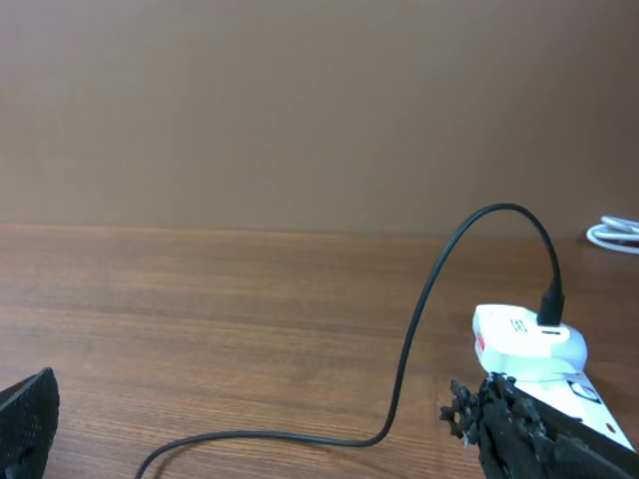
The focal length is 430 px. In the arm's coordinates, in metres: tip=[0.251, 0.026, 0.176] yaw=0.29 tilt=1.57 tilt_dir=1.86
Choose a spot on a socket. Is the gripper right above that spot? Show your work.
Socket: at (531, 339)
Going straight down, the gripper lands: below the picture
Error right in the picture ≈ 0.181 m
Error up in the picture ≈ 0.173 m
Picture right, in the arm's axes = (cos(yaw), sin(yaw)) = (cos(0.29), sin(0.29)) = (0.958, 0.286)
Picture up, in the arm's axes = (-sin(yaw), cos(yaw)) = (-0.286, 0.958)
Move = error right × picture right + error up × picture up = 0.181 × (0.958, 0.286) + 0.173 × (-0.286, 0.958) = (0.124, 0.217) m
Goal = tip + move = (0.251, 0.026) + (0.124, 0.217) = (0.375, 0.243) m
Length of the move = √(0.124² + 0.217²) = 0.250 m
Lined up (within 0.02 m)? 0.250 ≥ 0.02, so no
